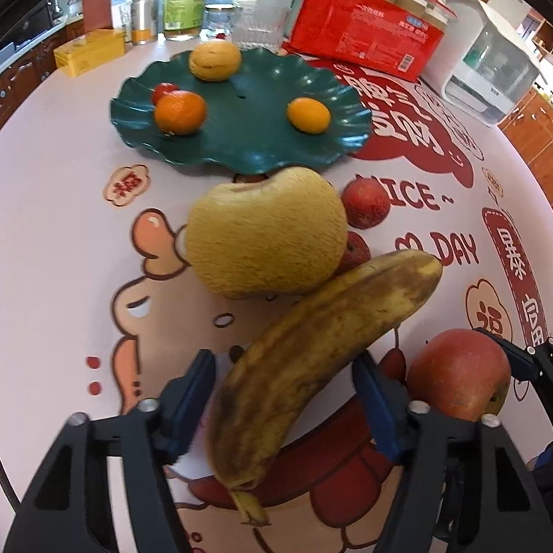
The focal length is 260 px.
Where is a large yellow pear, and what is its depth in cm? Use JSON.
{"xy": [264, 234], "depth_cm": 9.0}
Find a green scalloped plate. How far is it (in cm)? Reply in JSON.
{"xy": [239, 141], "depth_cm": 17.8}
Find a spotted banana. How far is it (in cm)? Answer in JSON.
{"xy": [316, 357], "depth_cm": 9.7}
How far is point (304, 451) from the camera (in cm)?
12.1
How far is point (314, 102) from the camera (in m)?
0.18
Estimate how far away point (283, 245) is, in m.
0.09
